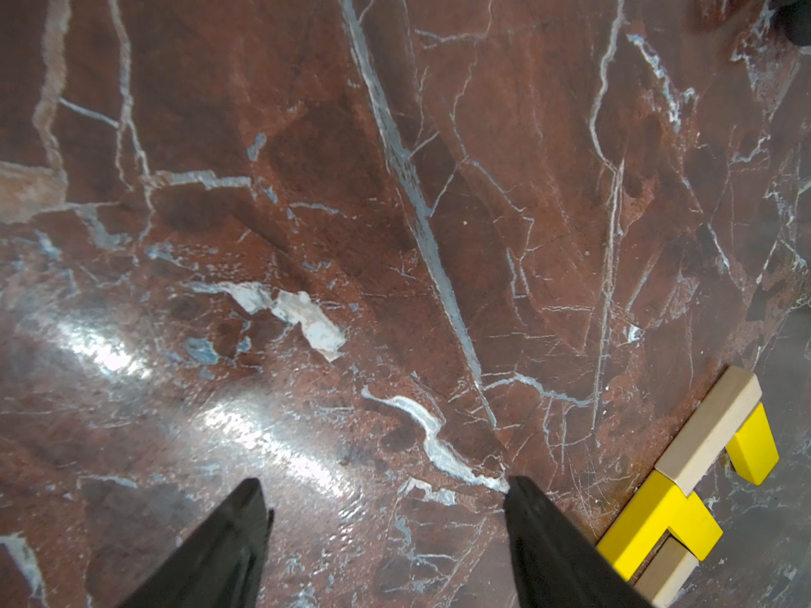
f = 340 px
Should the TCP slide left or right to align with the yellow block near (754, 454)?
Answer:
right
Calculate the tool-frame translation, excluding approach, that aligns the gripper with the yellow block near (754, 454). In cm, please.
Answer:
right 28.8 cm and down 13.1 cm
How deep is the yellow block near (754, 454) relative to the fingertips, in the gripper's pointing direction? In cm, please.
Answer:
roughly 12.4 cm
